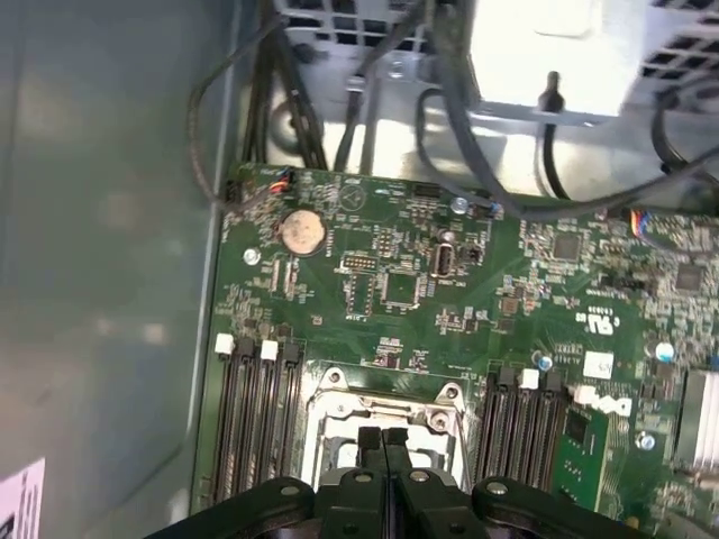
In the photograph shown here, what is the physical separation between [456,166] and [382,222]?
48mm

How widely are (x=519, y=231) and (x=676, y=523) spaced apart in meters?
0.136

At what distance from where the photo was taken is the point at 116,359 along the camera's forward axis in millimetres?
142

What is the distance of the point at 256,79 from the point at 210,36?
0.148 ft

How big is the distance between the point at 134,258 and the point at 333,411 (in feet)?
0.365

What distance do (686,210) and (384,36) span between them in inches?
6.55

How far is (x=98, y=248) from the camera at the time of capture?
12.6 centimetres

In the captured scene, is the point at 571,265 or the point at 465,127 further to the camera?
the point at 571,265

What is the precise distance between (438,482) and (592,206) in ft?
0.482

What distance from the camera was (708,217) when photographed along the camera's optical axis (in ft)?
0.671

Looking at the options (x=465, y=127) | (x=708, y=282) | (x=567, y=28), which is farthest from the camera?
(x=708, y=282)

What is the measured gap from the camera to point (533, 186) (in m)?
0.219

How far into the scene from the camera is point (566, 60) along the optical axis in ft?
0.410

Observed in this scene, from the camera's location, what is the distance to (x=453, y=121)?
0.481 feet

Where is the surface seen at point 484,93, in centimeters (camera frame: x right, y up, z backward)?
(3.6, 5.2, -12.7)

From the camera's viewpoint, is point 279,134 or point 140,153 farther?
point 279,134

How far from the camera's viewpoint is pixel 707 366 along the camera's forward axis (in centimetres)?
20.6

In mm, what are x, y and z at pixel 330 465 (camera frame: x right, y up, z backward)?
(-12, -89, -206)

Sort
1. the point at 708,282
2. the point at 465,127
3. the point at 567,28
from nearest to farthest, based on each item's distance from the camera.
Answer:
the point at 567,28
the point at 465,127
the point at 708,282

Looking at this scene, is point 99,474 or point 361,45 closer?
point 99,474

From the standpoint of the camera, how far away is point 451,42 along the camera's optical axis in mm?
138

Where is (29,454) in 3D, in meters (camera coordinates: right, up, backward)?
(-0.081, -0.044, -0.109)

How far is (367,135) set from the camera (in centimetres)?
22.4
